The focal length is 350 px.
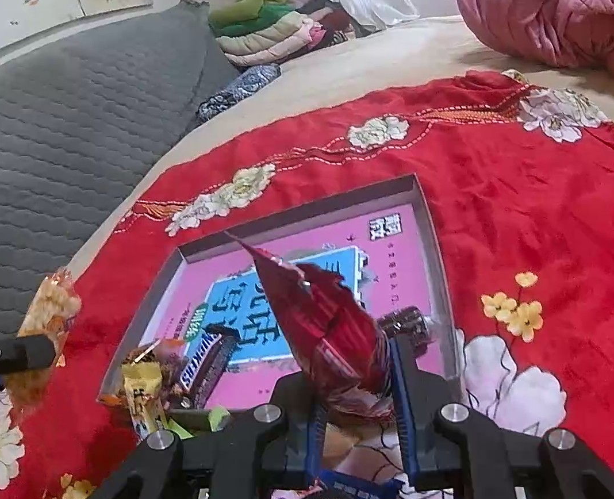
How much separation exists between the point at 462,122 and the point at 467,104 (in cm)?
4.8

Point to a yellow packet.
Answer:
[142, 393]

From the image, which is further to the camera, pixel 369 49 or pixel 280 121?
pixel 369 49

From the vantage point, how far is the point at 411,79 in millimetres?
694

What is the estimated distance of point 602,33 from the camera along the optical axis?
1.181 ft

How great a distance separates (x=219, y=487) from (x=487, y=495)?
5.0 cm

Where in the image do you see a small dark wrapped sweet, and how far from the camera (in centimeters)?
(410,321), 20.2 centimeters

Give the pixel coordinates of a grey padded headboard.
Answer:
[50,111]

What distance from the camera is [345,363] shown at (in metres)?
0.076

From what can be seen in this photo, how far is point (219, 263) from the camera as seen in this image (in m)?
0.407

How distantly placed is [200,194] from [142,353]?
15.18 inches

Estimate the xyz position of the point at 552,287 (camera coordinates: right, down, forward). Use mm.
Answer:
(165, 26, 197)

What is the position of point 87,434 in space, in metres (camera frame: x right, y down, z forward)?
(-0.224, 0.175, 0.262)

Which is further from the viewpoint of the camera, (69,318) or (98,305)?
(98,305)

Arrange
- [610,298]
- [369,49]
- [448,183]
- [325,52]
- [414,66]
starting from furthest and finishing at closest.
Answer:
[325,52], [369,49], [414,66], [448,183], [610,298]

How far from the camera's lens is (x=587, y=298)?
0.177 metres

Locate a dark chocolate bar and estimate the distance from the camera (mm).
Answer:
[206, 359], 264 mm

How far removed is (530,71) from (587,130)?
0.991 ft

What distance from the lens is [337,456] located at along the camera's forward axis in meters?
0.181

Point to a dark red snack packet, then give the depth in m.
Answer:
[332,330], 0.077 m

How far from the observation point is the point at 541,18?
0.457 metres

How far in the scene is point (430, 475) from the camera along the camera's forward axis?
0.193 ft
